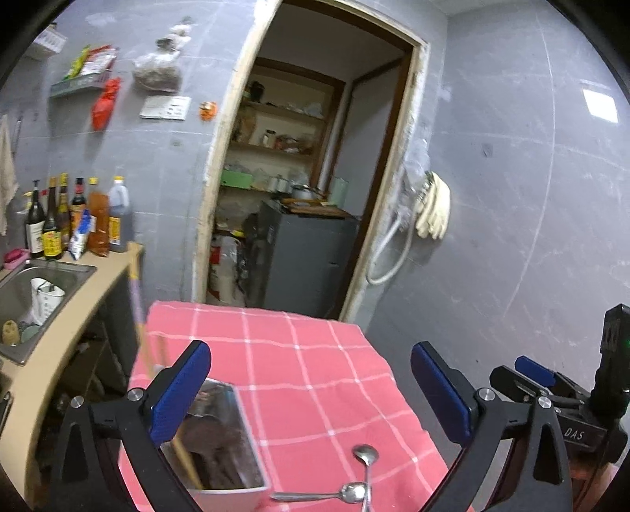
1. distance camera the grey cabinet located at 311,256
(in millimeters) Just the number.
1370
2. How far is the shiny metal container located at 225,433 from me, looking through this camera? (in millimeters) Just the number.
165
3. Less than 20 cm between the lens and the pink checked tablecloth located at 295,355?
no
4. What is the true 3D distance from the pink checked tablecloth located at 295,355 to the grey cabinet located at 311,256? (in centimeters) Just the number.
94.7
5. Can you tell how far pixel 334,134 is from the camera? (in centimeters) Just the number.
181.1
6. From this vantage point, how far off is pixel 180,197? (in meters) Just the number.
0.712
